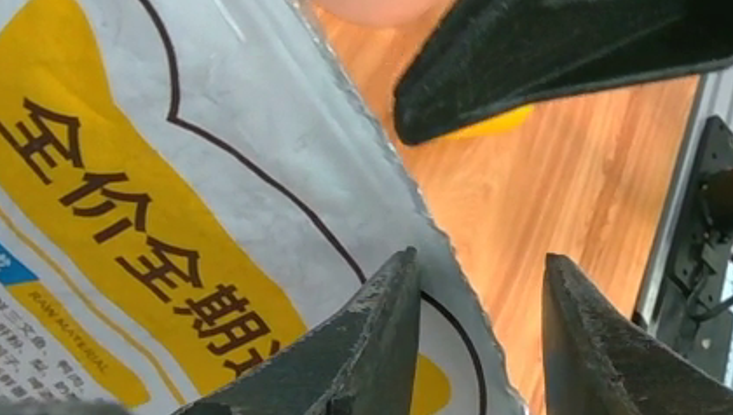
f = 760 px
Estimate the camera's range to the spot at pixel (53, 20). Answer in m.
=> Roughly 0.159 m from the viewpoint.
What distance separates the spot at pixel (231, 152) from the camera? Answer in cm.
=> Maybe 16.0 cm.
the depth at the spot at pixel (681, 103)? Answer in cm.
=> That's 69.4 cm.
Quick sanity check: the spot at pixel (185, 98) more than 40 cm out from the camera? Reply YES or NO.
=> NO
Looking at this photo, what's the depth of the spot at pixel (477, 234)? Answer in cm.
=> It's about 51.7 cm away.
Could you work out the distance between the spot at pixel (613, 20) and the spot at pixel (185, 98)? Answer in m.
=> roughly 0.087 m
